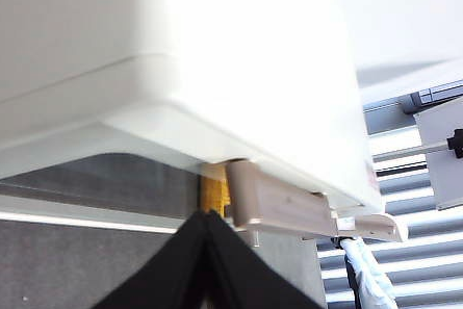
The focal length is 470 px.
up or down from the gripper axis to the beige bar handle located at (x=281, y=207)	Down
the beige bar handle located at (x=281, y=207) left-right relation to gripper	Right
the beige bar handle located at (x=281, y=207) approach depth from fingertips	9 cm
